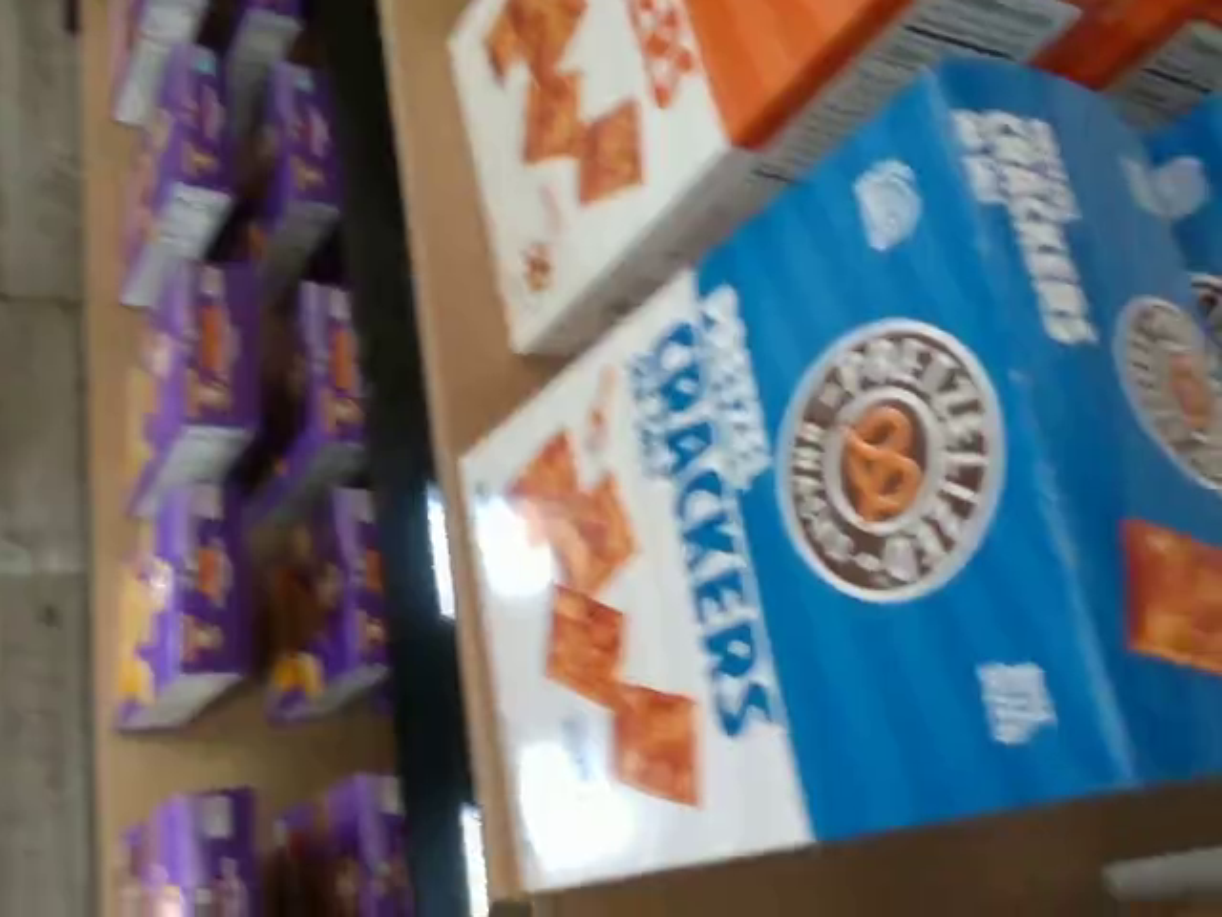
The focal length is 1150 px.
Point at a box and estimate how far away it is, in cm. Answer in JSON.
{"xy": [799, 568], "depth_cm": 25.1}
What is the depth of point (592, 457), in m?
0.320
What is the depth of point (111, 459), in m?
1.013
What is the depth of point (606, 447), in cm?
31.5
